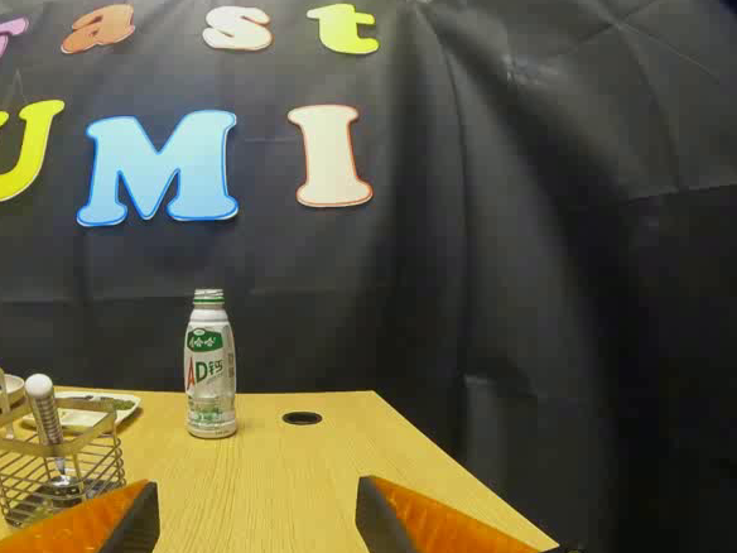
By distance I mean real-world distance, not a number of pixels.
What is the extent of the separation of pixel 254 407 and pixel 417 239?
53.5cm

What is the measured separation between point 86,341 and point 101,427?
616 millimetres

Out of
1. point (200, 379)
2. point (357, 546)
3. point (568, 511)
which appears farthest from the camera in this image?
point (568, 511)

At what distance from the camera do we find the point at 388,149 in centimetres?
91.6

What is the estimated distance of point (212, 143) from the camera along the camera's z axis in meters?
0.809

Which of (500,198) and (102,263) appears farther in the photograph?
(500,198)

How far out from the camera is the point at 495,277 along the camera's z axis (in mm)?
837

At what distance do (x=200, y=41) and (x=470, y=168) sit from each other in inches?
29.47

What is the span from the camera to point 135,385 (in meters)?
0.700

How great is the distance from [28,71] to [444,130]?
1.075 metres

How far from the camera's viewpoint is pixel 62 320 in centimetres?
66.4

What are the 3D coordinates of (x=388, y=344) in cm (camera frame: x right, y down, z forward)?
(4.4, 16.1, 86.4)

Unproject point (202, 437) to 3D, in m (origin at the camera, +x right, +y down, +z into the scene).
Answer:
(-0.188, 0.216, 0.421)

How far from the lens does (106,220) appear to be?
0.718 meters

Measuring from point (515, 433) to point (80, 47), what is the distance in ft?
4.748

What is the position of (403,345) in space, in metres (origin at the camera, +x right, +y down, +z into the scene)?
(0.077, 0.165, 0.874)

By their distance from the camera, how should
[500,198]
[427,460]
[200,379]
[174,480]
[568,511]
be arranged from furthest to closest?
[500,198] → [568,511] → [200,379] → [427,460] → [174,480]

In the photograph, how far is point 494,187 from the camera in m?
0.862

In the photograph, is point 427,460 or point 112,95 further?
point 112,95

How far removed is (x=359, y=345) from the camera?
84.6cm

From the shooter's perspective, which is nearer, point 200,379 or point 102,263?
point 200,379

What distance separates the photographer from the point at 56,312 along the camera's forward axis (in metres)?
0.661

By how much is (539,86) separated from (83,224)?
102.4 cm
